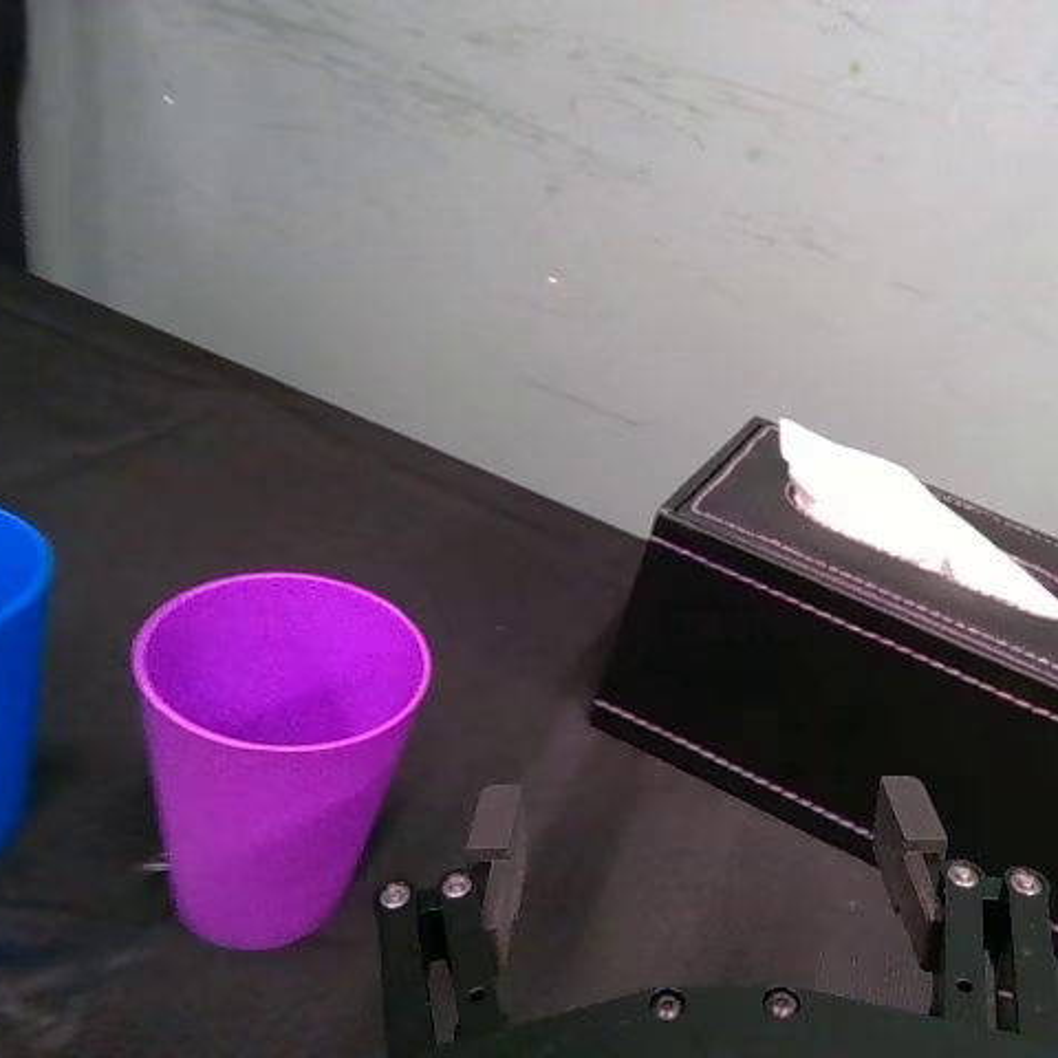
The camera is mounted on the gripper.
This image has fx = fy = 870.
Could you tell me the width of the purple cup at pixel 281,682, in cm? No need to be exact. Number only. 6
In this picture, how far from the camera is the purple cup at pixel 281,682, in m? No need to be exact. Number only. 0.24
